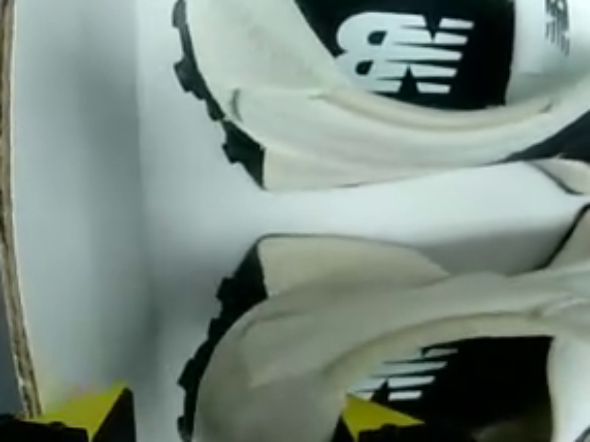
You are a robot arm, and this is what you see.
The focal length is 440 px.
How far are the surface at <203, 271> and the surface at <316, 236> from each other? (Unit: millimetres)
50 millimetres
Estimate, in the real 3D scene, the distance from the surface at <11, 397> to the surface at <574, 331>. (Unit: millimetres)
255 millimetres
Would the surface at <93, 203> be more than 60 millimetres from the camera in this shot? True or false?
True
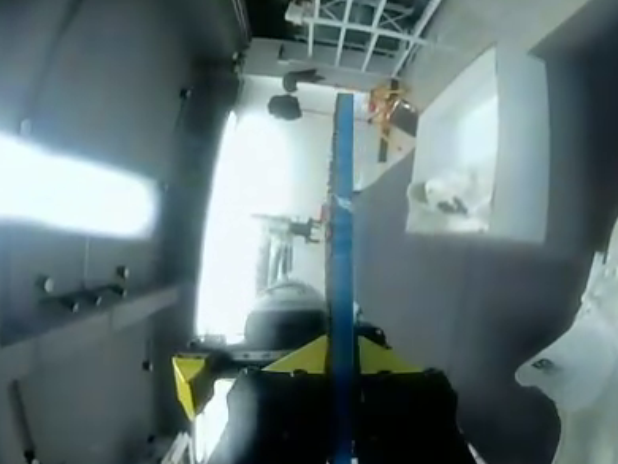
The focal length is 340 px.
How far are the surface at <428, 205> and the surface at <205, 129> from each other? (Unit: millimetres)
4745 millimetres
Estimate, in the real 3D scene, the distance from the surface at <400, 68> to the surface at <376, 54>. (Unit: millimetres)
470 millimetres
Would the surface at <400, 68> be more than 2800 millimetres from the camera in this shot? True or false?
True
